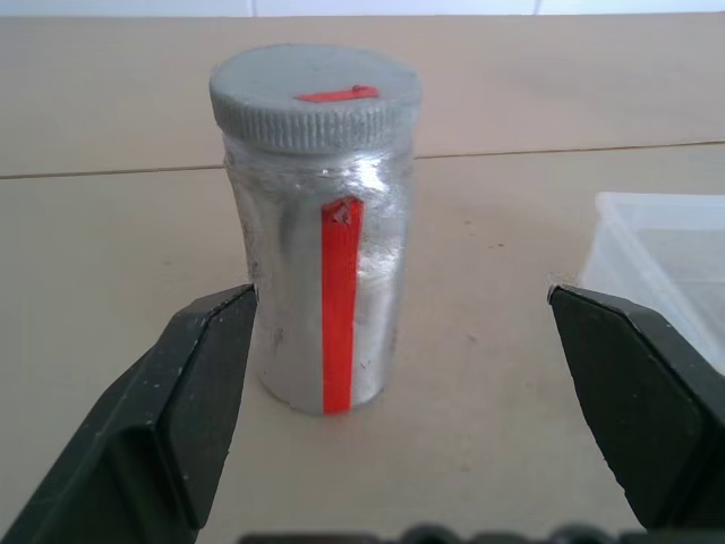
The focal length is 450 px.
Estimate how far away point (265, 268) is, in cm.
12.1
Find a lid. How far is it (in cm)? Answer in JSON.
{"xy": [316, 98], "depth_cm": 9.6}
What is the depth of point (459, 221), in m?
0.244
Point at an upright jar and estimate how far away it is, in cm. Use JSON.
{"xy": [323, 296], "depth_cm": 12.1}
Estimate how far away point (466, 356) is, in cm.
17.8
